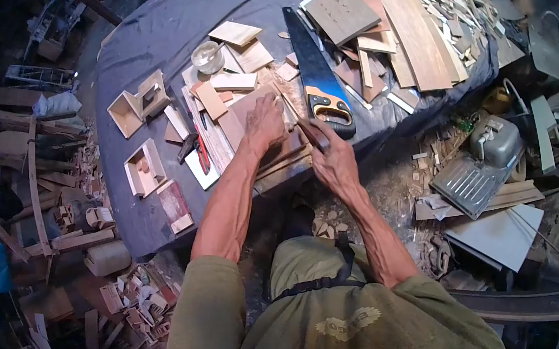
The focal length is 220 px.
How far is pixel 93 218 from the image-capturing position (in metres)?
1.359

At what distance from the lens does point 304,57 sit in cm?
54.8

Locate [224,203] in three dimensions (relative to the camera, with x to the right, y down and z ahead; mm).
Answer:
(-79, 42, 299)

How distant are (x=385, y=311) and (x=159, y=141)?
0.701 metres

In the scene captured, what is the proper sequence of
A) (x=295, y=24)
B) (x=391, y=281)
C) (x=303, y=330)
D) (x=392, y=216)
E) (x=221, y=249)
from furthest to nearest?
(x=392, y=216)
(x=295, y=24)
(x=391, y=281)
(x=221, y=249)
(x=303, y=330)

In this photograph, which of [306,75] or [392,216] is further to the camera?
[392,216]

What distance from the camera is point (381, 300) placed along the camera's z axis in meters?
0.235

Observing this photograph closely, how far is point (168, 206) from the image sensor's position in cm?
55.6

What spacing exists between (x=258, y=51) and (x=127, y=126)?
519 mm

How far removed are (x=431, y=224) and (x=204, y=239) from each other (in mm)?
1440

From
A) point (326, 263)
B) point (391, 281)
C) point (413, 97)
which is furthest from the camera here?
point (413, 97)

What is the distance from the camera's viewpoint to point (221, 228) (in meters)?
0.280

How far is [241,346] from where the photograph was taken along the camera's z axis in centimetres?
17.6

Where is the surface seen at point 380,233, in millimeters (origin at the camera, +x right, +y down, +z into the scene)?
(165, 97, 317)

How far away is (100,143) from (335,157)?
0.961 m

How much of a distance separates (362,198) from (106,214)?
7.342ft

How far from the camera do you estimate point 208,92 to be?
52.4cm

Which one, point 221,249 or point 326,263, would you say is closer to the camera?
point 221,249

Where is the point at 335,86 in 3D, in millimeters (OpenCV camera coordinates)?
(147, -239, 534)

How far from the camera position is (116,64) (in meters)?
0.687

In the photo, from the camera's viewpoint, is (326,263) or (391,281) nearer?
(391,281)

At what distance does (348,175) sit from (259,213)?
1.089 m

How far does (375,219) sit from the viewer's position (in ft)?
1.057
